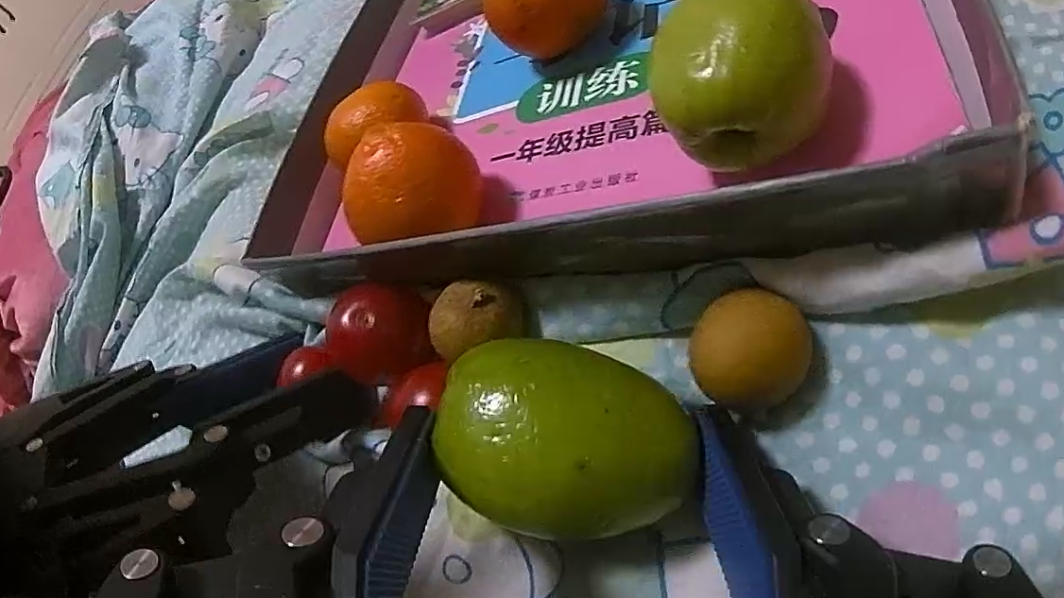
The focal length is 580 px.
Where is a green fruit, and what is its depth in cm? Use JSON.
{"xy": [551, 435], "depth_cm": 9.7}
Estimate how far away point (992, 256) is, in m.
0.08
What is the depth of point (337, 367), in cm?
15.2
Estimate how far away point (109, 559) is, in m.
0.08
